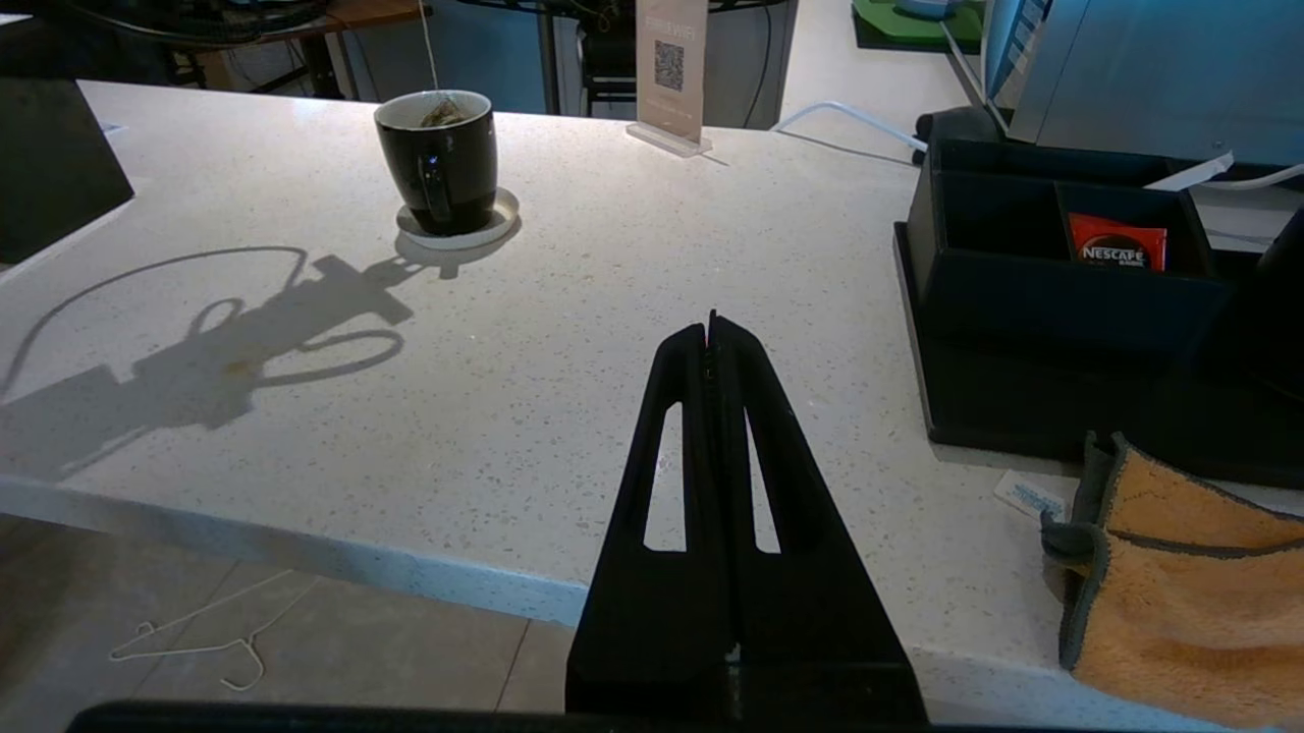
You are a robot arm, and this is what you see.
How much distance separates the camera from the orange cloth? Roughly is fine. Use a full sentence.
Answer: Along the camera's viewing axis, the orange cloth is 27 centimetres out.
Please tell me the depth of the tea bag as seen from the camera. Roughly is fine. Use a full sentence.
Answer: From where the picture was taken, the tea bag is about 52 centimetres away.
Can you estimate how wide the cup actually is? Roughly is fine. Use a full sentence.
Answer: The real width of the cup is roughly 8 centimetres.
